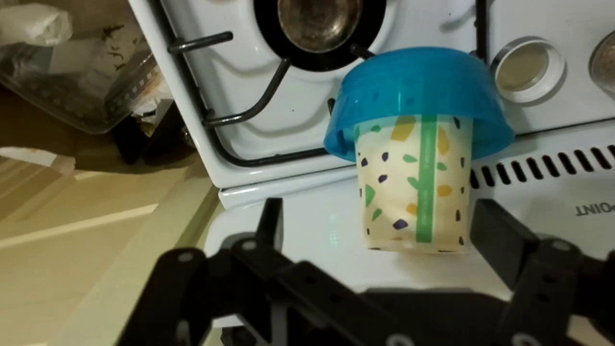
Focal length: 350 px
Distance between the small round lid at pixel (x=523, y=69) and the coffee cup at pixel (x=399, y=192) please
I need it in centimetres.
approximately 14.9 cm
For this image, determine the depth of the small round lid at pixel (x=523, y=69). I need it in centimetres.
approximately 26.0 cm
Estimate depth: the translucent blue bowl at pixel (x=418, y=81). I need it in centimetres.
approximately 20.5 cm
Identify whichever of point (x=406, y=195) and point (x=516, y=211) lies farther from the camera.
point (x=516, y=211)
Distance from camera: which is greater, point (x=408, y=143) or point (x=114, y=80)?
point (x=114, y=80)
Which of these is closer to the viewer: point (x=320, y=310) or the coffee cup at pixel (x=399, y=192)?
point (x=320, y=310)
For the log: distance between the translucent blue bowl at pixel (x=418, y=81) and point (x=406, y=195) (centimetres)?
approximately 6.7 cm
